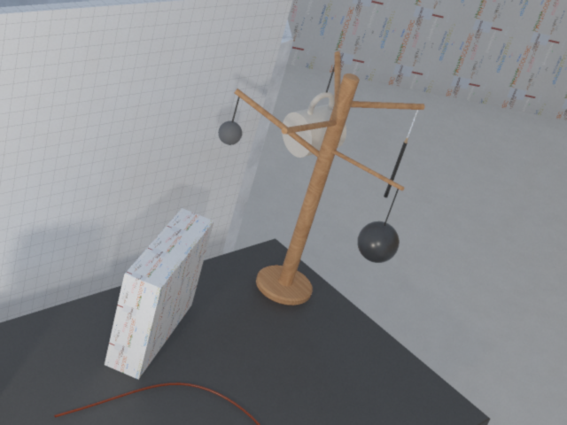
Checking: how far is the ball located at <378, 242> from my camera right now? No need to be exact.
1.6 m

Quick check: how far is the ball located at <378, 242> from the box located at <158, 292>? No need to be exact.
0.4 m

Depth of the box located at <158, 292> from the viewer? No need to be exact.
1.4 m

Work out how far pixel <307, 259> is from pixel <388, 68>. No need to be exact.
1.6 m

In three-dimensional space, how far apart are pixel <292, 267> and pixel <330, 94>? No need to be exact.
0.3 m

